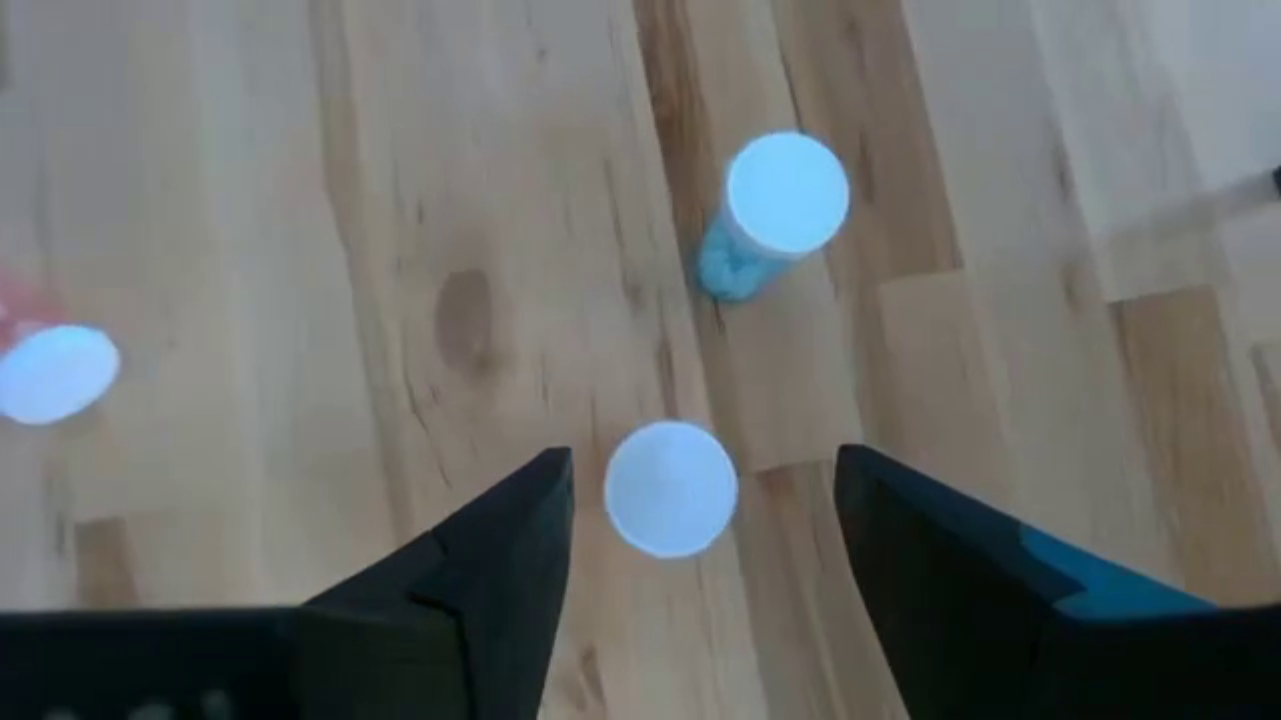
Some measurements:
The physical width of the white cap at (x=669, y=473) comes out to 1.0 in.
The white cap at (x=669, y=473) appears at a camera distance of 5.1 in.
